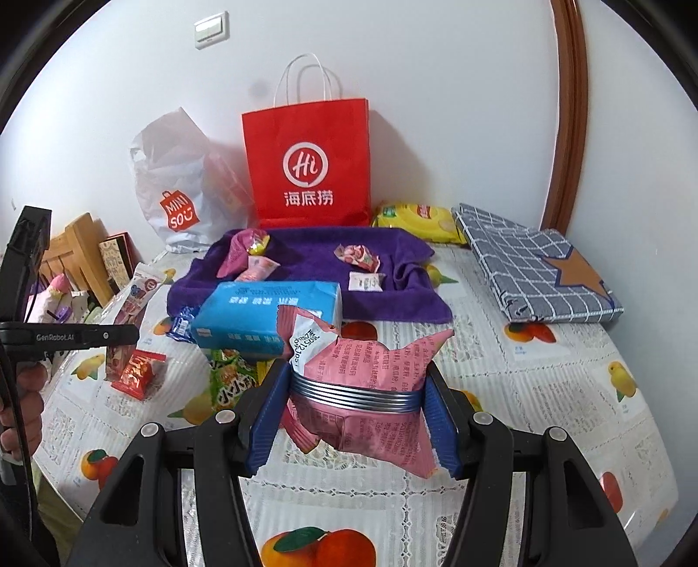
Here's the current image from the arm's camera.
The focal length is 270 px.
Pixel (258, 516) — depth, in millimetres? Tell me briefly.
In camera coordinates, pixel (258, 516) has a depth of 144 millimetres.
Which object, pixel (527, 133) or pixel (291, 373), has more distance to the camera? Use a full sentence.
Depth comparison of pixel (527, 133) and pixel (291, 373): the farther is pixel (527, 133).
Looking at this photo, what's the depth of pixel (346, 140), in millimetres? Tell me briefly.
The distance from the camera to pixel (346, 140) is 397 millimetres.
In terms of distance from the camera, does pixel (496, 388) exceed pixel (547, 114)? Write 1 for yes and 0 for no.
0
Work out how far pixel (405, 453) is from the camera's viewpoint. [millimetres] Tell me briefly.
The photo places pixel (405, 453) at a depth of 97 millimetres.
